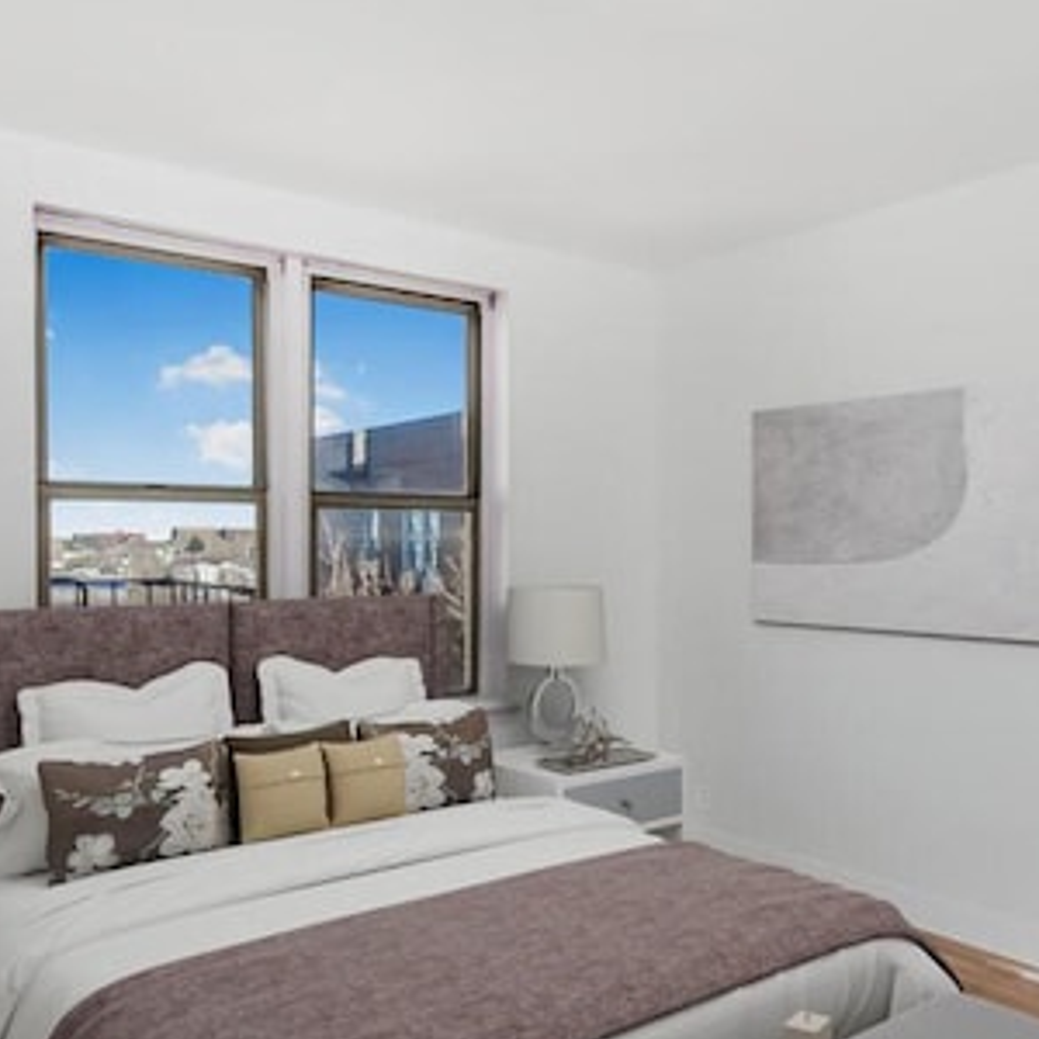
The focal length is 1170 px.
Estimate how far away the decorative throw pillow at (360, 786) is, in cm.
321.6
